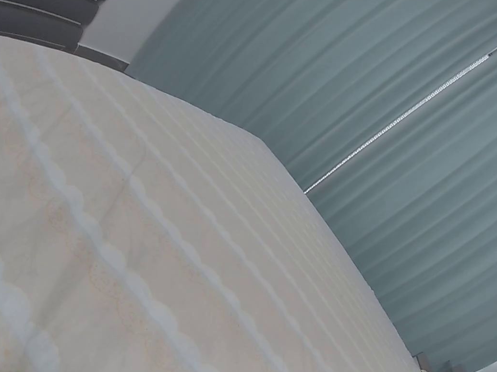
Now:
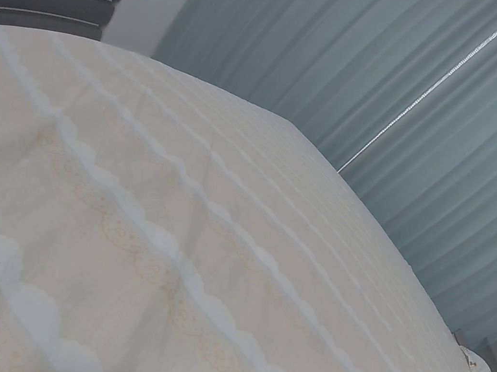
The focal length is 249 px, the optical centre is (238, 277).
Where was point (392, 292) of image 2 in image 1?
[346, 327]
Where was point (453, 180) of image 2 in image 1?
[423, 204]
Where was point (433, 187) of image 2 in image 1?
[403, 211]
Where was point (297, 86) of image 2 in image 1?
[273, 101]
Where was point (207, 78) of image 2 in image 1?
[184, 87]
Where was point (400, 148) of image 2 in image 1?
[372, 170]
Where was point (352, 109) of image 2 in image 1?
[326, 128]
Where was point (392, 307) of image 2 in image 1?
[343, 346]
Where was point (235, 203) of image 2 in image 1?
[143, 241]
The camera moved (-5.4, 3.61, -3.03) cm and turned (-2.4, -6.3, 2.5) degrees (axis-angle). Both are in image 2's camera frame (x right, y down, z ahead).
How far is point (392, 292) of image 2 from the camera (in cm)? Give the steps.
Match in image 1: (346, 327)
Lens distortion: too large to triangulate
Estimated depth: about 45.9 cm
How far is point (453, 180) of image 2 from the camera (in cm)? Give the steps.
Match in image 1: (423, 204)
Lens distortion: too large to triangulate
Estimated depth: about 101.1 cm
